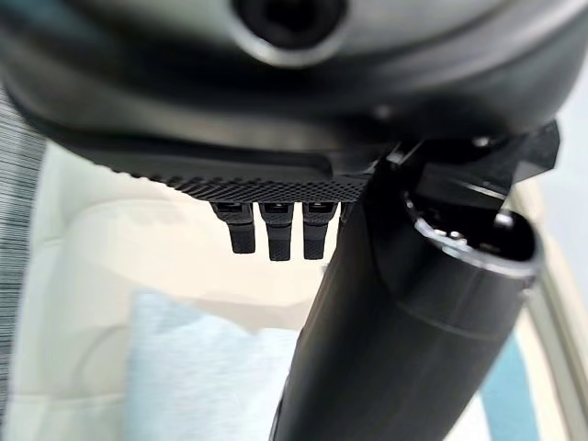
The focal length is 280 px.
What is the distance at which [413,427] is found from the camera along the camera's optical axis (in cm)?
7.1

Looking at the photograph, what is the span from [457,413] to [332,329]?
37 mm

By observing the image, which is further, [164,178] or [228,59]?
[164,178]

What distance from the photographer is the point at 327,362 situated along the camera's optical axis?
76 millimetres

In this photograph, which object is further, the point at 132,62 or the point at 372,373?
the point at 372,373

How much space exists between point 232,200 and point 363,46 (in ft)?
0.228

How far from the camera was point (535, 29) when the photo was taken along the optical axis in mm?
44

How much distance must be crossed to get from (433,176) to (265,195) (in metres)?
0.051

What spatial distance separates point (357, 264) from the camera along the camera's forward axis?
0.229 feet

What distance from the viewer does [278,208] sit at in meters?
0.125

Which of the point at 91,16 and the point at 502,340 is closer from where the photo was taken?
the point at 91,16

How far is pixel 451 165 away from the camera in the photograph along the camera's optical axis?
2.32 inches

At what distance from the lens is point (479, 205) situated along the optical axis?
0.062 meters

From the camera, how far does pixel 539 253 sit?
0.192ft

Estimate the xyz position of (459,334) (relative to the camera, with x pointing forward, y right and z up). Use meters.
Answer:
(0.060, 0.033, -0.022)

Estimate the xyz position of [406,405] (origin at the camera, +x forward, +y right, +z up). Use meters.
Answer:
(0.068, 0.024, -0.043)

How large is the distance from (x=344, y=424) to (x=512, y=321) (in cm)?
4.9

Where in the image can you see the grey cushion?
[202, 378]
